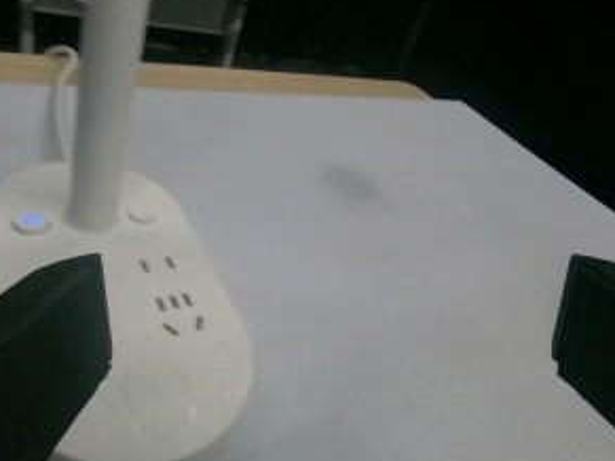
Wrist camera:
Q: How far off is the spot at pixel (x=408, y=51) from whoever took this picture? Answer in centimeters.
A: It's roughly 156.6 centimeters from the lens.
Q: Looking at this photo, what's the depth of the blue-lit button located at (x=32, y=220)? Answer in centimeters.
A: 21.1 centimeters.
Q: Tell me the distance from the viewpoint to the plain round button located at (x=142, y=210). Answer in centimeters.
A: Close to 24.3 centimeters.
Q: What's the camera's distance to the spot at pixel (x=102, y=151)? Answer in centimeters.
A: Approximately 19.6 centimeters.
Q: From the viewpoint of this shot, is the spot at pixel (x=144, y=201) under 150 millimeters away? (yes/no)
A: No
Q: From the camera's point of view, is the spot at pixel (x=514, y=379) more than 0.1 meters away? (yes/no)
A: Yes
